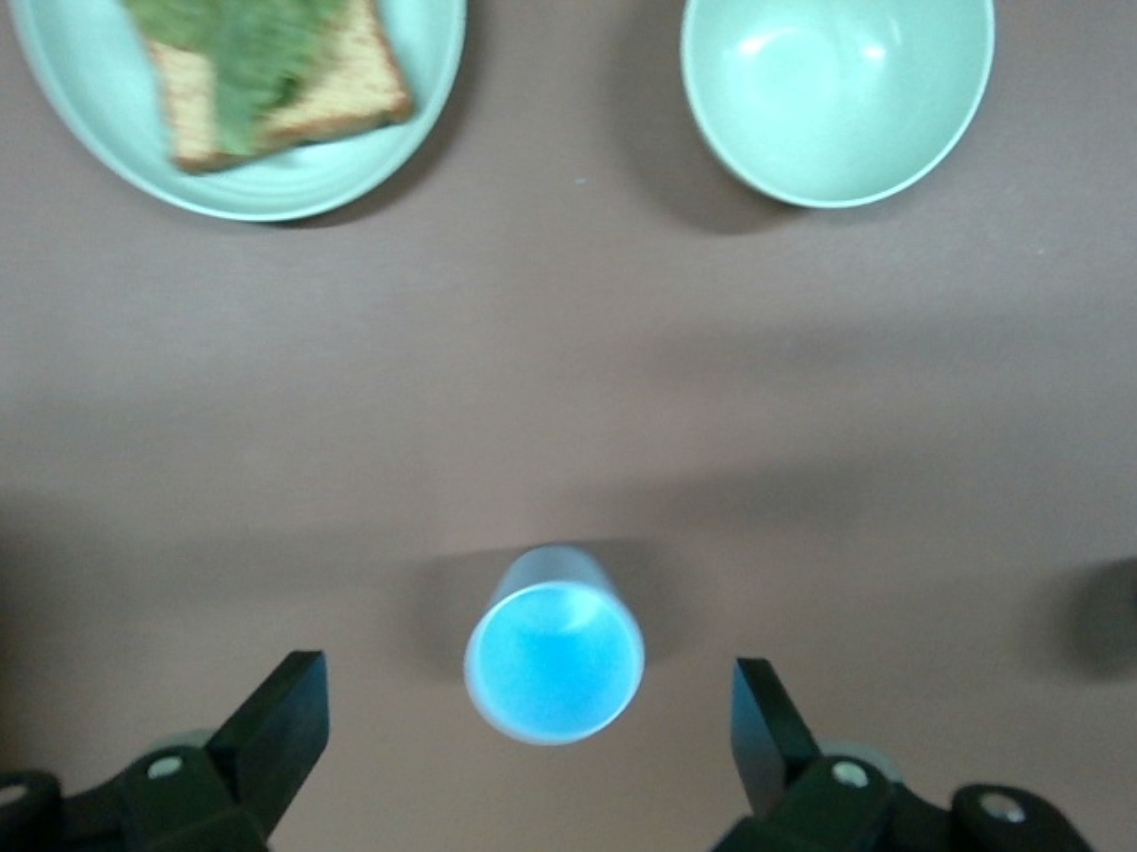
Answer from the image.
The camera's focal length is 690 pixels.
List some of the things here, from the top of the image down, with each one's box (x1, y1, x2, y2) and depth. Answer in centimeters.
- mint green plate: [11, 0, 467, 222]; 32.3 cm
- mint green plate: [680, 0, 995, 208]; 33.9 cm
- bread slice: [146, 0, 414, 172]; 32.0 cm
- green lettuce leaf: [124, 0, 345, 154]; 30.0 cm
- blue plastic cup: [465, 545, 645, 746]; 37.4 cm

